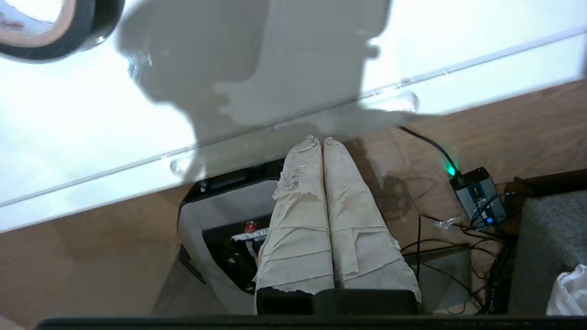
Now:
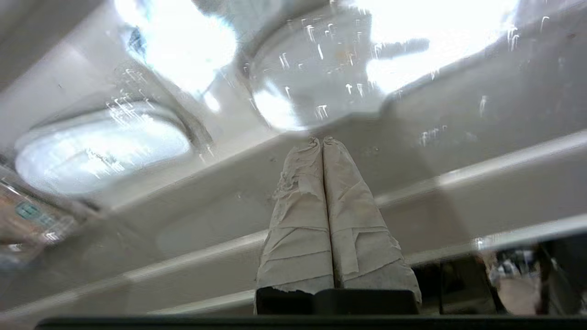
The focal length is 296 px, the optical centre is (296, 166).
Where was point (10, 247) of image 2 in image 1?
out of view
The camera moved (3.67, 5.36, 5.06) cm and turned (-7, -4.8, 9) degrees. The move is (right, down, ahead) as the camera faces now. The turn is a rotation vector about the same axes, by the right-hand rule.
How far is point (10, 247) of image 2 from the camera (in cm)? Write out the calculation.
Same point in image 1: out of view, so can't triangulate
Estimated depth ≈ 53.3 cm
